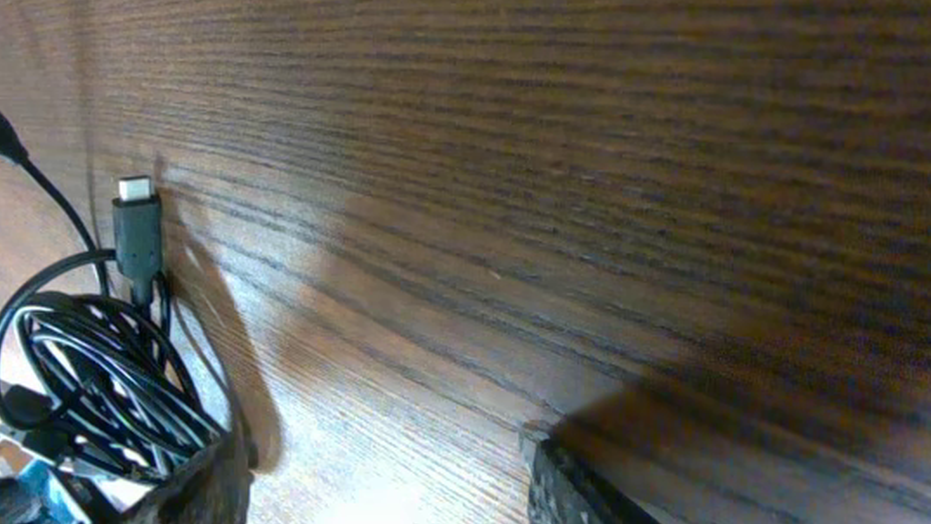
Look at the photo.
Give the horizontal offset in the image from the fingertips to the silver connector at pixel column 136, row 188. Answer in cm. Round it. Should be 7 cm left.
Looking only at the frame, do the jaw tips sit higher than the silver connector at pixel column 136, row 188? No.
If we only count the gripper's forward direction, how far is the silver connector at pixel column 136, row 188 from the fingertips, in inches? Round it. It's 3 in.
